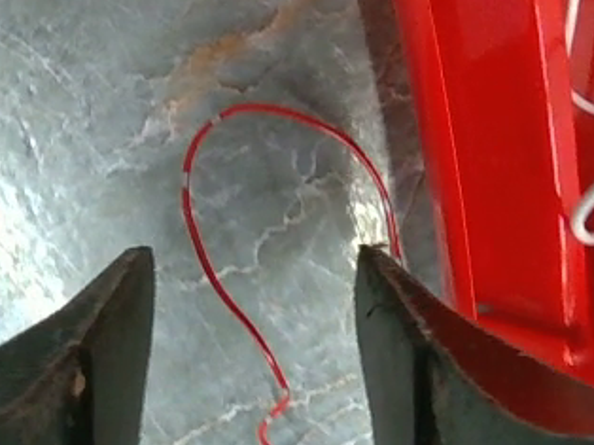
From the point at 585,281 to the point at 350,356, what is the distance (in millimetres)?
68

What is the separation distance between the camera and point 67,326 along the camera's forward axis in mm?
102

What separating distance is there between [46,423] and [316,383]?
0.116 metres

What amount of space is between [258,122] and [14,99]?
2.03 inches

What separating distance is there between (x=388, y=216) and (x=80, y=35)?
7.8 cm

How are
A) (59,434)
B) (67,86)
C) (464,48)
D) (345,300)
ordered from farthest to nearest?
(345,300)
(67,86)
(464,48)
(59,434)

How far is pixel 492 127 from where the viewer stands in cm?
12.5

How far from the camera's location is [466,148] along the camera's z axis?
130 mm

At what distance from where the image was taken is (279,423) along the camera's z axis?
0.189 m

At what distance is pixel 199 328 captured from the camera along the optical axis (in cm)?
17.6

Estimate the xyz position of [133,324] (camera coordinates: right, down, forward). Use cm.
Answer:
(-2.7, 1.7, 12.4)

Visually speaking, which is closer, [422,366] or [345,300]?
[422,366]

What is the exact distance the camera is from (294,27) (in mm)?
152

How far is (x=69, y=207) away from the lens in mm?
161

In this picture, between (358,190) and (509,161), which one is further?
(358,190)

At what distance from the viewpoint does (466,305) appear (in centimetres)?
14.7

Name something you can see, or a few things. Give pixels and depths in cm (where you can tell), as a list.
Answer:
- red bin [456,6]: 11.8 cm
- thin red wire [186,194]

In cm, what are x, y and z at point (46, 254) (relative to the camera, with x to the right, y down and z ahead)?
(-5.6, 0.7, 16.5)
